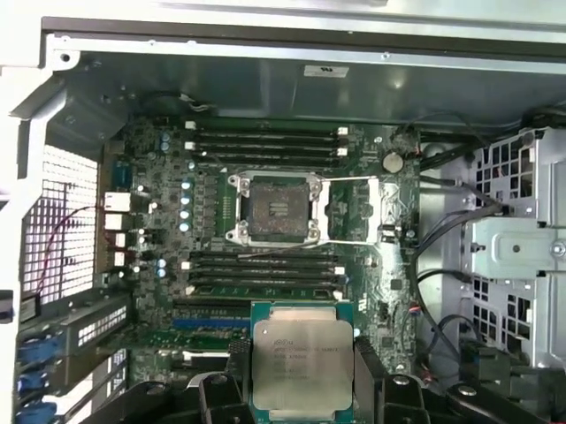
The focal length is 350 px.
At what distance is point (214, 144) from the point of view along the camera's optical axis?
1.144 ft

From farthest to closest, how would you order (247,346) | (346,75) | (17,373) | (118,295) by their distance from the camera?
(118,295) > (346,75) > (17,373) > (247,346)

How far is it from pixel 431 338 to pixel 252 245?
210mm

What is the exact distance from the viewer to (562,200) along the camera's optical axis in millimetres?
279

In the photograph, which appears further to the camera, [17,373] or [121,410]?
[17,373]

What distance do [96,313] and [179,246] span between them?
9.6 cm

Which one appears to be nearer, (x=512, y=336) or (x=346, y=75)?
(x=346, y=75)

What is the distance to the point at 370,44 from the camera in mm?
207

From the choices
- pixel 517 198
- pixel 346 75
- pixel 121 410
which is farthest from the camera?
pixel 517 198

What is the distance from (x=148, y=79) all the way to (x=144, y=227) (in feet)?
0.49

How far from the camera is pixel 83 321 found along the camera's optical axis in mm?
258

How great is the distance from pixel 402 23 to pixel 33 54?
0.725 feet

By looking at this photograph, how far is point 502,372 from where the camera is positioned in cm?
28.0

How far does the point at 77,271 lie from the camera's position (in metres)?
0.28

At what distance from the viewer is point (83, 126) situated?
25.9cm

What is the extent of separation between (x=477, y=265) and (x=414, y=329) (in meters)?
0.11

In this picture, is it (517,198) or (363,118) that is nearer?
(517,198)

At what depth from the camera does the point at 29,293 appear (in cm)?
21.0

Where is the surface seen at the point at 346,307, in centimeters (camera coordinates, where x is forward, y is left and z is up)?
(16.0, -3.0, -4.2)

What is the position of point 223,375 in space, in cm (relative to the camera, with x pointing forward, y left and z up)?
(11.0, 1.8, -5.1)

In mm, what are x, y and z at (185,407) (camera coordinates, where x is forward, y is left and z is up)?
(103, 28, -57)

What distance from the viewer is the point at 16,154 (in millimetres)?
214

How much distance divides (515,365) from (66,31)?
0.40 meters
